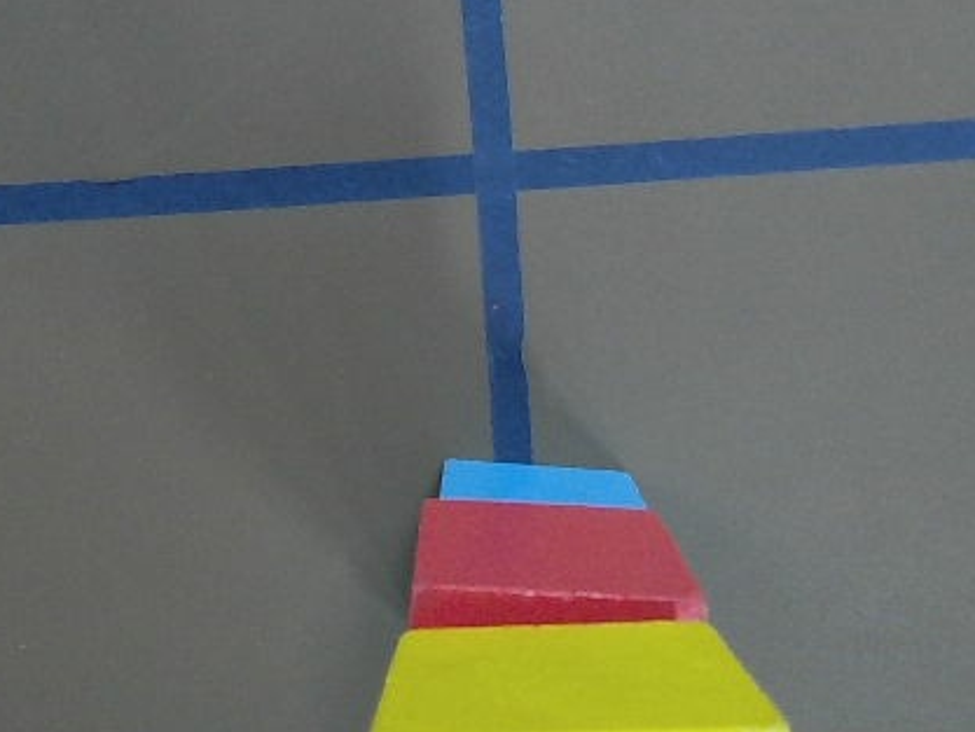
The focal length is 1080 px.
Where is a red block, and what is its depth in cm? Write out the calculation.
Position in the image: (496, 562)
Edge pixels: (417, 565), (681, 556)
Apparent size = sqrt((681 - 417)**2 + (565 - 556)**2) = 264 px
Actual size ~ 5.0 cm
Distance from the camera = focal length * actual size / apparent size = 1080 * 5.0 / 264 = 20.5 cm
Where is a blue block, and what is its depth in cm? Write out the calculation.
Position in the image: (471, 480)
Edge pixels: (443, 478), (637, 488)
Apparent size = sqrt((637 - 443)**2 + (488 - 478)**2) = 194 px
Actual size ~ 4.6 cm
Distance from the camera = focal length * actual size / apparent size = 1080 * 4.6 / 194 = 25.6 cm
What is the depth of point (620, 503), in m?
0.244
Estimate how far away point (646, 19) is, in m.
0.267
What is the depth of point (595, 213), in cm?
27.2
